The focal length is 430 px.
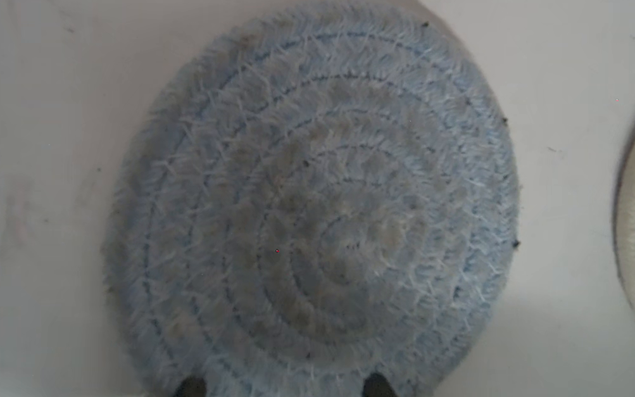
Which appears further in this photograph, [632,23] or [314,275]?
[632,23]

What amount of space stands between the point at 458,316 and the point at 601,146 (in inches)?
2.69

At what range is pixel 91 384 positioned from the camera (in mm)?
95

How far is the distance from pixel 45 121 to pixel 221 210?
0.131ft

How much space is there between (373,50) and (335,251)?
0.05 meters

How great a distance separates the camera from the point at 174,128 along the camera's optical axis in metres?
0.09

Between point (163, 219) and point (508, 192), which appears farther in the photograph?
point (508, 192)

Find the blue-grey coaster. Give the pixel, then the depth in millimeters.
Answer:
(311, 226), 105 millimeters

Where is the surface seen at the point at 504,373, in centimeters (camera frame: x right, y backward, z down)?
(5.6, -14.3, 4.9)

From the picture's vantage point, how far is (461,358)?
5.27 inches

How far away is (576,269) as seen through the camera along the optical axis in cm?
14.7

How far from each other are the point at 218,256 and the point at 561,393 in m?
0.12

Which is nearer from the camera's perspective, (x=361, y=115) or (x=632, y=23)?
(x=361, y=115)

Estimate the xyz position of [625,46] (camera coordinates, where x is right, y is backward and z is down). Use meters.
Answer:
(0.095, -0.137, -0.045)

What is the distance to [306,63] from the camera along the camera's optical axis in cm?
9.6

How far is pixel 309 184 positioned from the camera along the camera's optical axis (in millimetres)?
102

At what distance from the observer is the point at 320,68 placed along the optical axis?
3.86 inches

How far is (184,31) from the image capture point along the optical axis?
0.09 m
